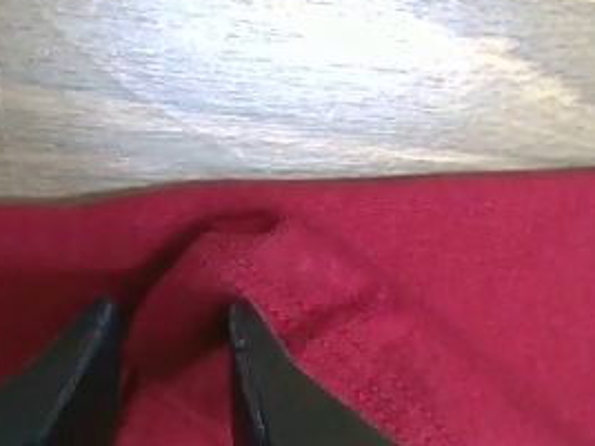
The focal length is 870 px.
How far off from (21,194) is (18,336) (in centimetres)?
2.4

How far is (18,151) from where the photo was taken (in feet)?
0.459

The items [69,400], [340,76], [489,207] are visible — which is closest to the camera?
[69,400]

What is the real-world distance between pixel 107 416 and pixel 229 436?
40 mm

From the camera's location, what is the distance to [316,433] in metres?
0.089

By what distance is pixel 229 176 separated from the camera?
0.525ft

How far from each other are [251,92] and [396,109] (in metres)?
0.032

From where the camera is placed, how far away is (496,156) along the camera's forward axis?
0.190 metres

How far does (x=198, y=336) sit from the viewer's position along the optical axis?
15.7 cm

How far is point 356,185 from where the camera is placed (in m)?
0.172

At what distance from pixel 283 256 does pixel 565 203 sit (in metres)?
0.072

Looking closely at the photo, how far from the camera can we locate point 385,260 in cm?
17.8

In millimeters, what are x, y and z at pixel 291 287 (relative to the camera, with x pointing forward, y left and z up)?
(166, 1, -12)

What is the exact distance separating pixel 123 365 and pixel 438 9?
0.091 metres

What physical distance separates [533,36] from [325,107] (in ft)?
0.168

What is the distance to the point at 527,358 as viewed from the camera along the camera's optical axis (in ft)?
0.674

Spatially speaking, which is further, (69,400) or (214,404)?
(214,404)

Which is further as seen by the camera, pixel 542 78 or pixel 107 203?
pixel 542 78

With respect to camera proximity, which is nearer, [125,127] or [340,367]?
[125,127]

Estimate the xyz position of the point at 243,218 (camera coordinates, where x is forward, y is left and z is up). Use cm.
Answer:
(16.0, 1.0, 0.1)

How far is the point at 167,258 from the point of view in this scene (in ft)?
0.506

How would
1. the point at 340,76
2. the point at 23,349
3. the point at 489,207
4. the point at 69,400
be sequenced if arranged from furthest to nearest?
1. the point at 489,207
2. the point at 340,76
3. the point at 23,349
4. the point at 69,400

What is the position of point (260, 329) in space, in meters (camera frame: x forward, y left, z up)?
(0.126, 0.006, -0.015)
